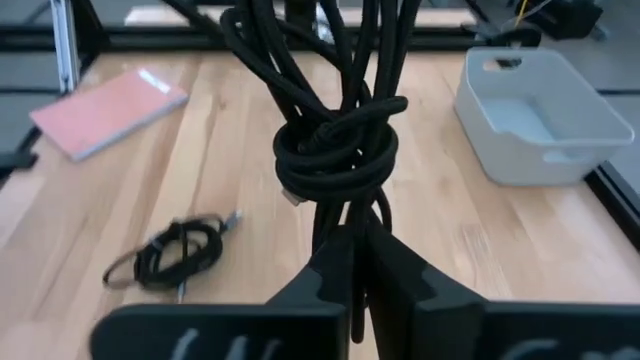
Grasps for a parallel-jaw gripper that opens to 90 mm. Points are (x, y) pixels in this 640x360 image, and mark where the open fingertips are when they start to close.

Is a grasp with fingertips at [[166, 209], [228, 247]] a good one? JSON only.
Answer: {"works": false, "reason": "slips"}

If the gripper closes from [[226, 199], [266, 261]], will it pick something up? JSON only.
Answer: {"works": false, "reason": "slips"}

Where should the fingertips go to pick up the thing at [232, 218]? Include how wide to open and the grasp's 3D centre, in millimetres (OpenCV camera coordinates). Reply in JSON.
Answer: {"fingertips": [[184, 218], [205, 291]], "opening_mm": 87, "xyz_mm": [-126, 70, 319]}

